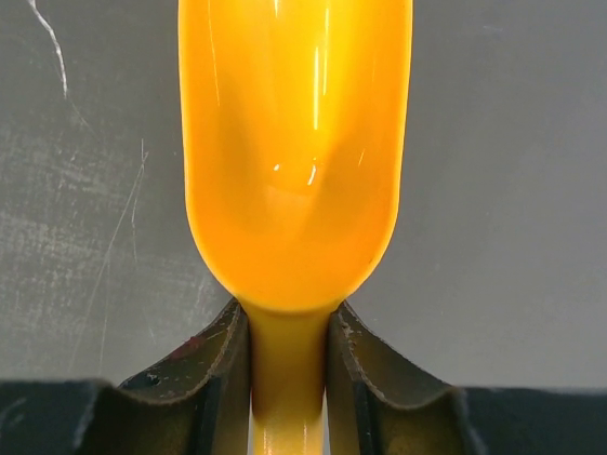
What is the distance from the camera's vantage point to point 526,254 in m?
0.223

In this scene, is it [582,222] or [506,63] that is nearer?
[506,63]

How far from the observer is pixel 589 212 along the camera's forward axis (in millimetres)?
225

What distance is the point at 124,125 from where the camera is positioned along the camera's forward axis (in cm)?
15.6

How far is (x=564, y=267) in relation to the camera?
0.233 metres

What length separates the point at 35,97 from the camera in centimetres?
14.7

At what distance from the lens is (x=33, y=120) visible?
0.148 metres

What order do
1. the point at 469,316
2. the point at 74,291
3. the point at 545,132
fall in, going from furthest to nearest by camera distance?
1. the point at 469,316
2. the point at 545,132
3. the point at 74,291

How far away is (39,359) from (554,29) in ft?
0.867

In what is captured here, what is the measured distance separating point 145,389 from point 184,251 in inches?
4.35

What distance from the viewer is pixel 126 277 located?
0.570ft

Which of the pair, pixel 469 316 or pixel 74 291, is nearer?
pixel 74 291

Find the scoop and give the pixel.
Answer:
(291, 136)

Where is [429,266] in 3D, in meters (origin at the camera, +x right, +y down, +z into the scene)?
(0.062, 0.019, 0.209)

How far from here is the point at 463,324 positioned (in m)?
0.227

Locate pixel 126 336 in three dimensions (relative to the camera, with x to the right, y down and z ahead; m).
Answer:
(-0.077, 0.047, 0.181)

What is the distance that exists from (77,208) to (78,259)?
0.070ft

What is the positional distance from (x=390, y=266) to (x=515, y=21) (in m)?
0.120
